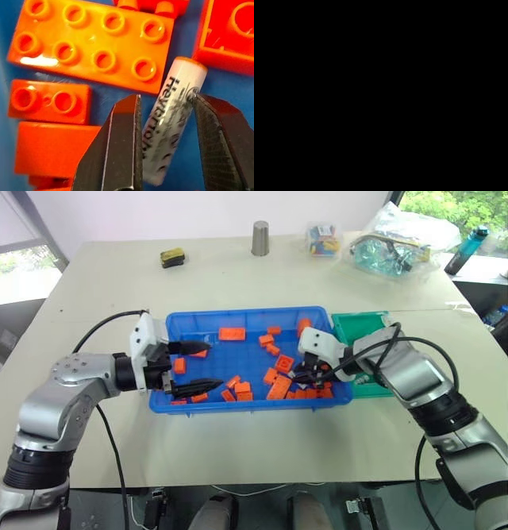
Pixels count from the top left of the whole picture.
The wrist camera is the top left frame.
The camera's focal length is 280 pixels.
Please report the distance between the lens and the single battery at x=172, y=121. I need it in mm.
104 millimeters
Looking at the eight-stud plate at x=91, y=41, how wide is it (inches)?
1.2 inches
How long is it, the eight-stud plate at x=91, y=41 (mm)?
61 millimeters
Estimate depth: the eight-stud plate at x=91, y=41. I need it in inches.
4.4 inches
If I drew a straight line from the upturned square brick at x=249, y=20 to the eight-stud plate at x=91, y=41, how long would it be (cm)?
6.1 centimeters
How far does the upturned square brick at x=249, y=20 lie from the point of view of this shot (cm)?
10.8 centimeters
